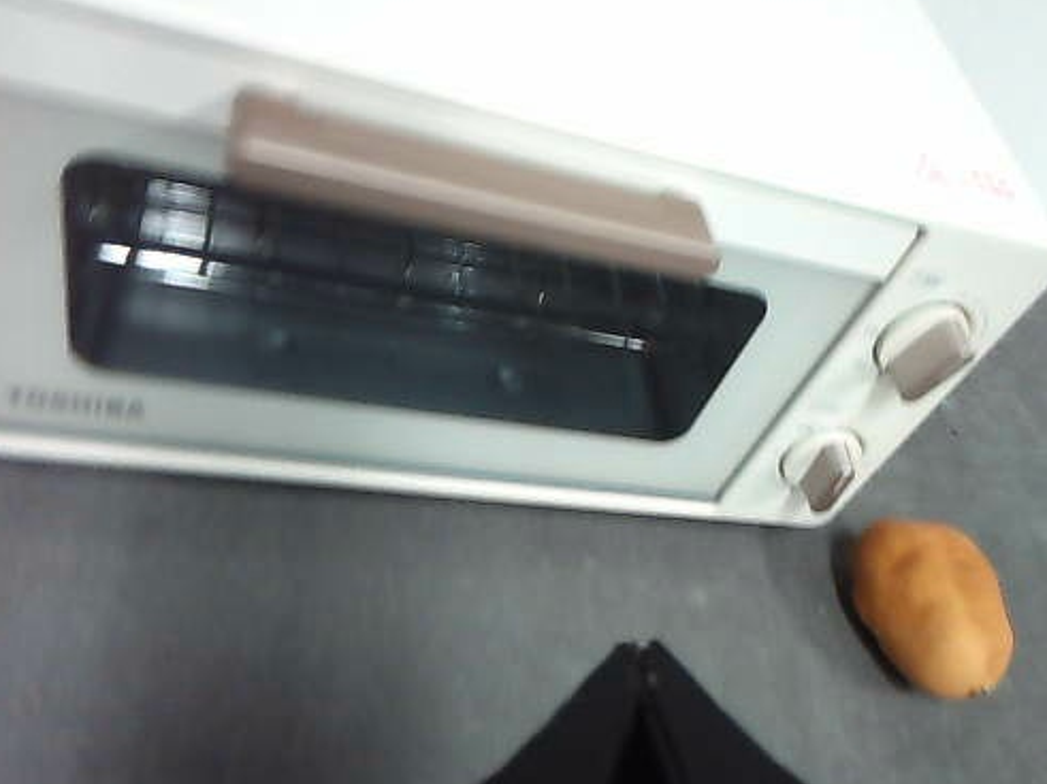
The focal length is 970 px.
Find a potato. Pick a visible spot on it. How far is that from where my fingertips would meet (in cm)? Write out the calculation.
Where the fingertips would meet: pixel (646, 710), depth ≈ 12.3 cm
Potato: pixel (924, 584), depth ≈ 44.9 cm
Forward = object depth - fingertip depth = 44.9 - 12.3 = 32.6 cm
Right of the fingertips ≈ 13.1 cm
Down from the fingertips ≈ 2.0 cm
Straight-line distance = sqrt(forward^2 + right^2 + down^2) = sqrt(32.6^2 + 13.1^2 + 2.0^2) = 35.2 cm
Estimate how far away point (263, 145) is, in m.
0.238
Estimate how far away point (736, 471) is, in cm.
43.2
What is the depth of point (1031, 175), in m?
0.823
